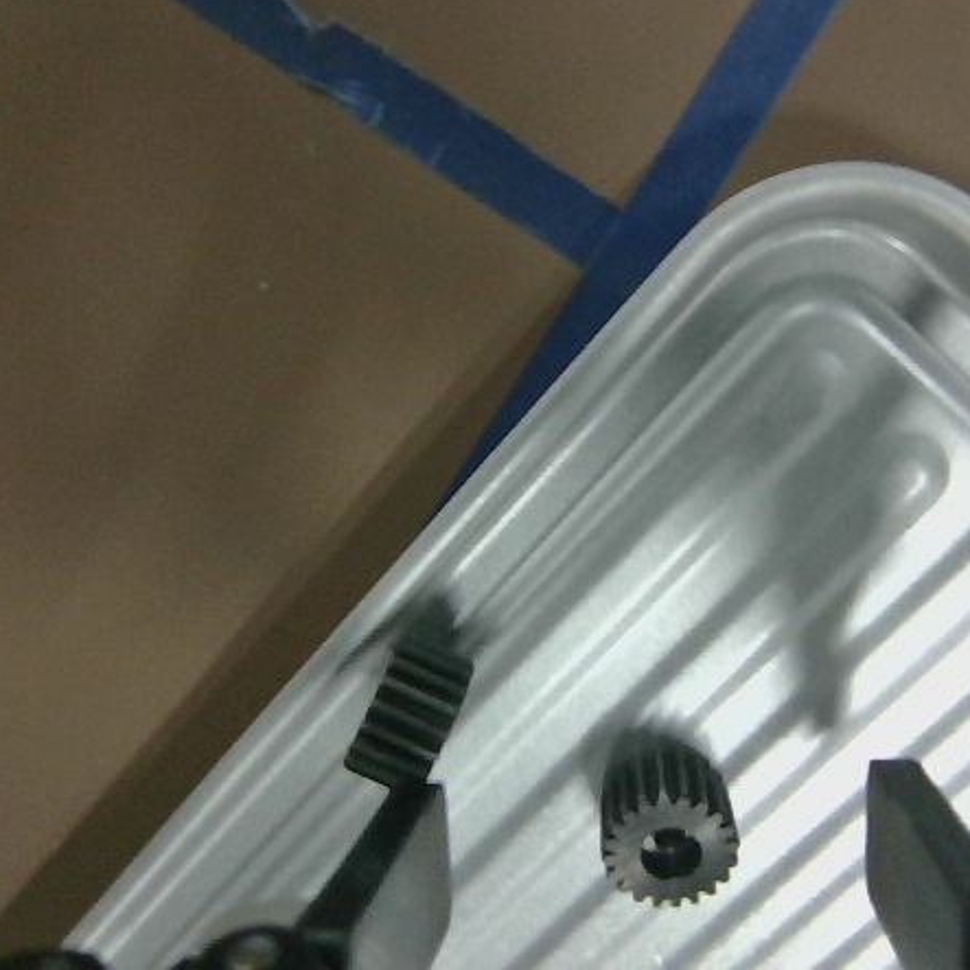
Should the camera swing right or left to carry the small dark bearing gear at (673,848) away from the centre of the view?
left
Rotating the image by a full turn, which half holds the small dark bearing gear at (673,848), right or left?
right
